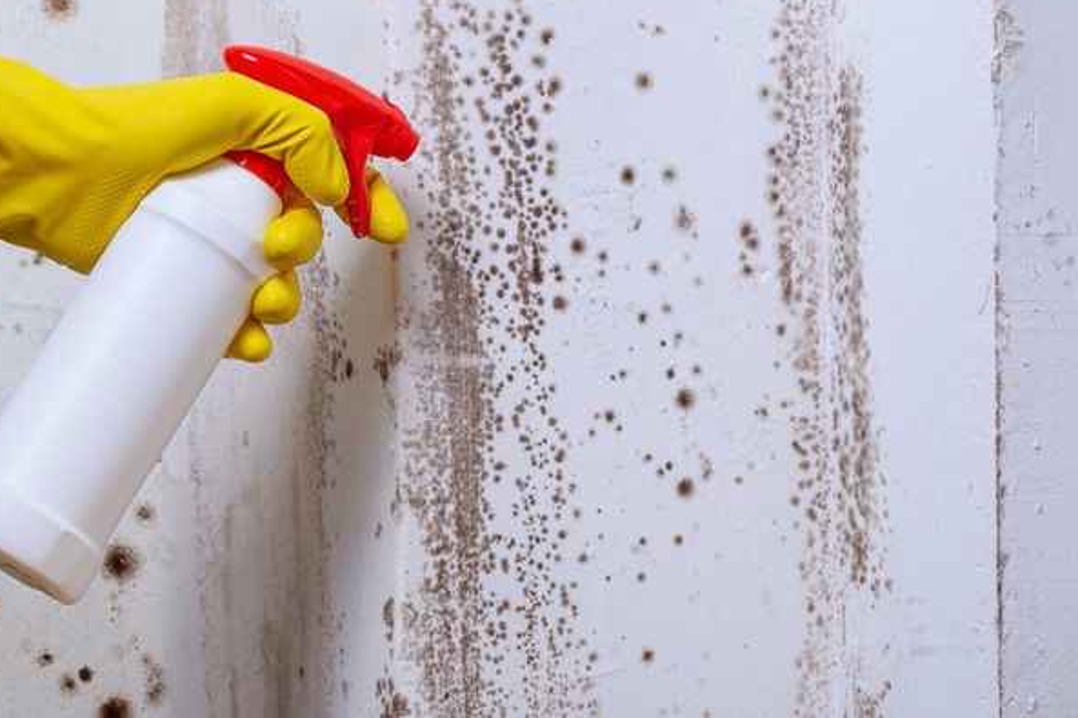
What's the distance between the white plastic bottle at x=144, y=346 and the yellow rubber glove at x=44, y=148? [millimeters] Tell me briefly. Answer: Straight line: 105 mm.
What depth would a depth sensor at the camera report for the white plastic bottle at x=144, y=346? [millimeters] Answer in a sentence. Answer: The white plastic bottle at x=144, y=346 sits about 838 mm away.
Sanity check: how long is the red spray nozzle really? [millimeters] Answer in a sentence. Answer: I'd put the red spray nozzle at 96 mm.
